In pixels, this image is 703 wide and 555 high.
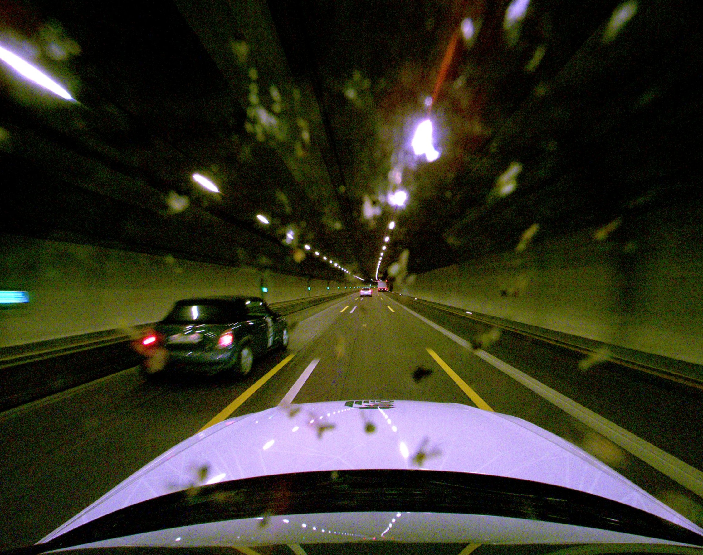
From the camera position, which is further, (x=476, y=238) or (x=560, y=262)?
(x=476, y=238)

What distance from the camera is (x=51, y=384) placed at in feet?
15.2

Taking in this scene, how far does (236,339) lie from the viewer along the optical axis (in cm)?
497

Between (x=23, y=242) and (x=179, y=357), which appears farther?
(x=23, y=242)

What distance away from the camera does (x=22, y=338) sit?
8667mm

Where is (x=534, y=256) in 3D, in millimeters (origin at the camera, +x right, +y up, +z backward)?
(6699, 758, -10773)

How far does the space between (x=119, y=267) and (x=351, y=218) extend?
10.5m

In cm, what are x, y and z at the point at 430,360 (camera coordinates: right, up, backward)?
(167, -171, -619)

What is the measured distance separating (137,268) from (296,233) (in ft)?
30.1

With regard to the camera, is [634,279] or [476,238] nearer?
[634,279]

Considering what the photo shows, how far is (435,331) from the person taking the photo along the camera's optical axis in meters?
9.80

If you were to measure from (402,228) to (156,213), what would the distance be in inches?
506

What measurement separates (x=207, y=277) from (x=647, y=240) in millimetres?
19390

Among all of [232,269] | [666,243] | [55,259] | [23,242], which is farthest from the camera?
[232,269]

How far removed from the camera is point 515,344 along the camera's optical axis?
7.44 metres

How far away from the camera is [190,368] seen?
3799 millimetres

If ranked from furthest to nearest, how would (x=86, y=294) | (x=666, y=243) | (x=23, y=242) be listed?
(x=86, y=294) → (x=23, y=242) → (x=666, y=243)

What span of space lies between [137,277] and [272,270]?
1656 centimetres

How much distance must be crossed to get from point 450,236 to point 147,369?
17.7 metres

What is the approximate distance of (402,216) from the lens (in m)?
15.1

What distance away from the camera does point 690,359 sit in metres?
5.09

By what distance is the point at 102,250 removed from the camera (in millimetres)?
11259

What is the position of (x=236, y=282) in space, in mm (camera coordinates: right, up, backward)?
(-8308, -374, -22403)
